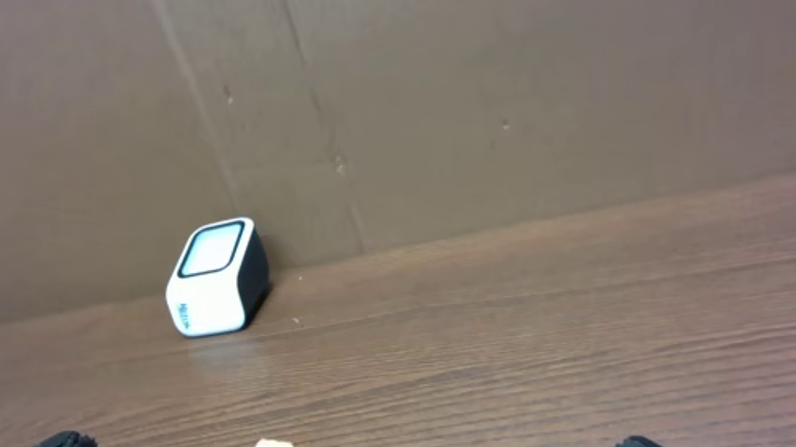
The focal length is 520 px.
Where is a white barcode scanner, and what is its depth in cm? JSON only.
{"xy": [216, 290], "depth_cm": 55.5}
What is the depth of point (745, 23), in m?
0.48
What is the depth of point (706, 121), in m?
0.53
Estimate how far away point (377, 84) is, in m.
0.57
